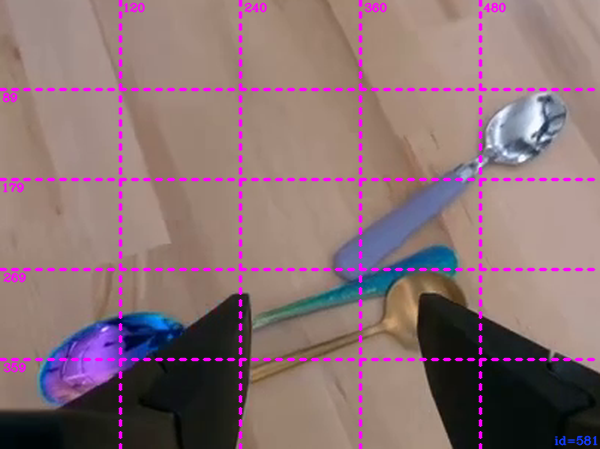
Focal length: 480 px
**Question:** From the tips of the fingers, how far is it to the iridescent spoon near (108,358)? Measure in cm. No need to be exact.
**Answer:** 13

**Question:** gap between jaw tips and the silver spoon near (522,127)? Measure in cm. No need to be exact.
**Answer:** 21

